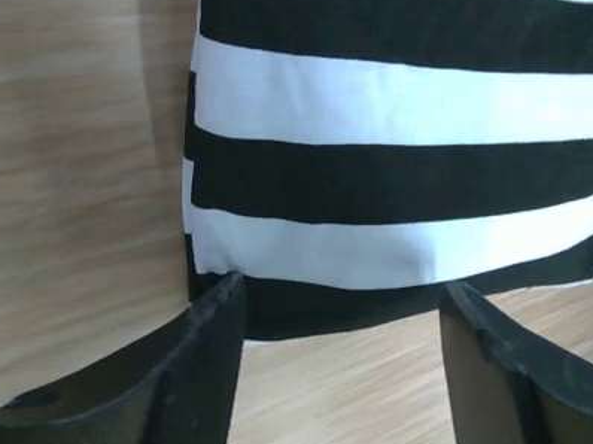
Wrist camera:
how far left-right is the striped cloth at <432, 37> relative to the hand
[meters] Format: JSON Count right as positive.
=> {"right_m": 0.021}
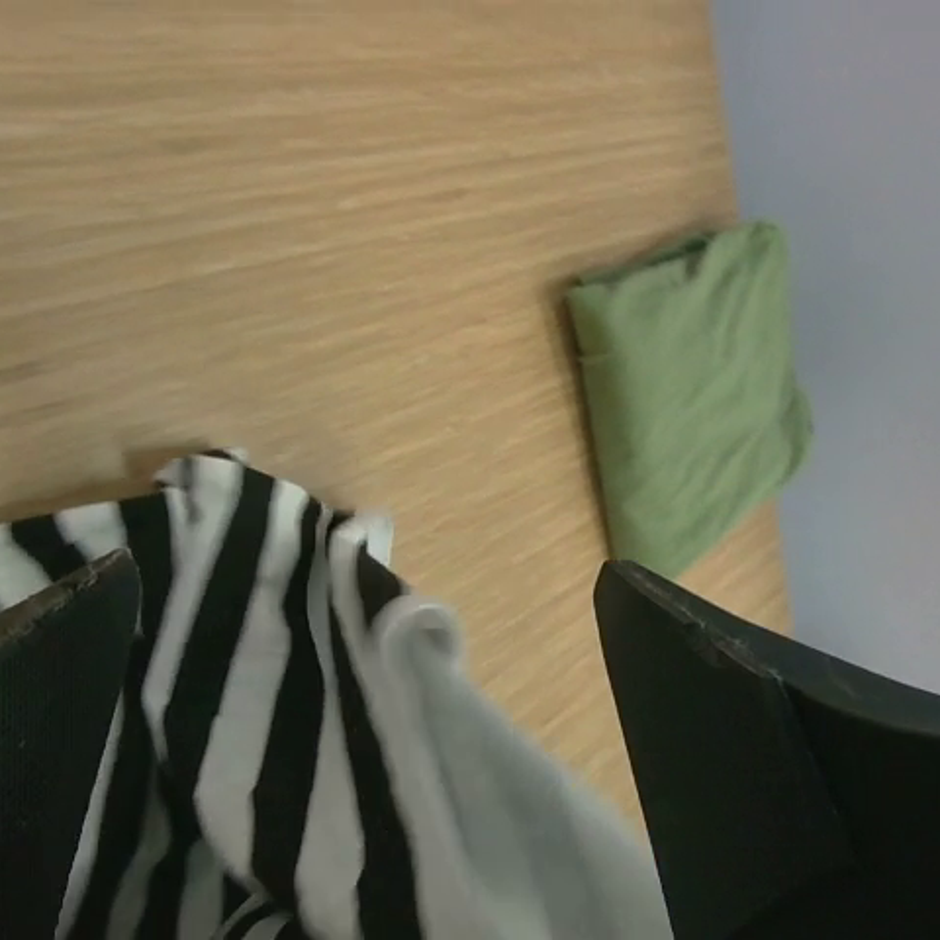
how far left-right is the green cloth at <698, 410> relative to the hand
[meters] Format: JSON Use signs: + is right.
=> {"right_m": 0.203}
